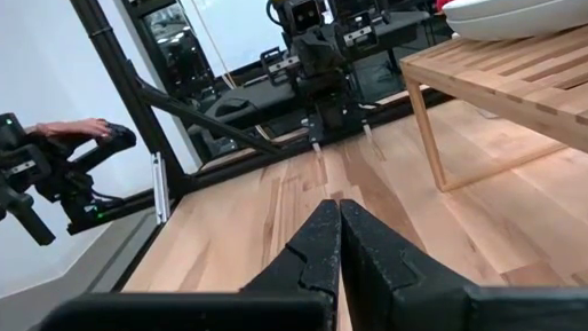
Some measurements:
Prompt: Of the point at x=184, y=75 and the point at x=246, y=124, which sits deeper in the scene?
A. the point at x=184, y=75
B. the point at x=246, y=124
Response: A. the point at x=184, y=75

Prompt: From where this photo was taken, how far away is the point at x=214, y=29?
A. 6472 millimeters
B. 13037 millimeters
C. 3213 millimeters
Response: C. 3213 millimeters

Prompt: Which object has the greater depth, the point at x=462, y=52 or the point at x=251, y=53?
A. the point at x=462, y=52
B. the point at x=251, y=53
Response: B. the point at x=251, y=53

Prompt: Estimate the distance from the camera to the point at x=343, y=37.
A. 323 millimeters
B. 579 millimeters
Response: B. 579 millimeters

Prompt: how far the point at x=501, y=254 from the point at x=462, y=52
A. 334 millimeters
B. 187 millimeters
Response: B. 187 millimeters

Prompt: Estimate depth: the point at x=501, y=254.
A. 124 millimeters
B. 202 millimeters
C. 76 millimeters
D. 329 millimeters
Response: D. 329 millimeters

